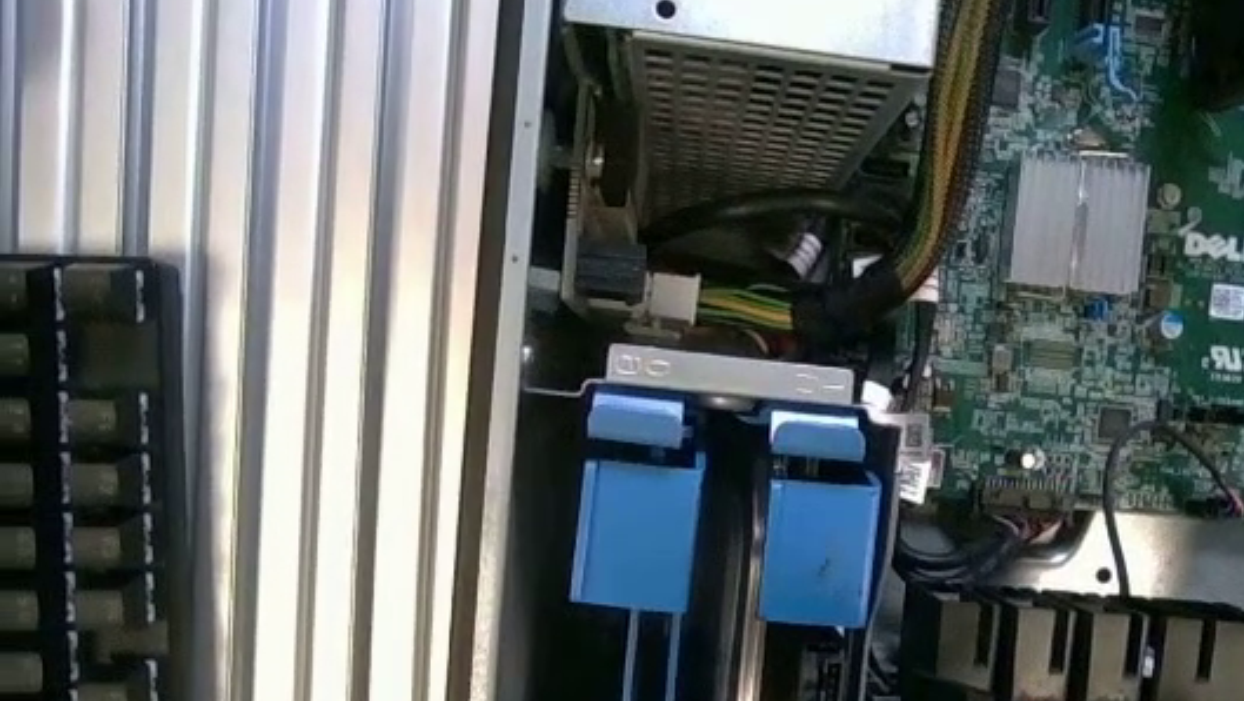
Ignoring the half of the frame that the finned silver heatsink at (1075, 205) is missing from, which half remains to look at, left or right?
a) right
b) left
a
If this photo were rotated 180 degrees, would the finned silver heatsink end up left of centre?
a) yes
b) no
a
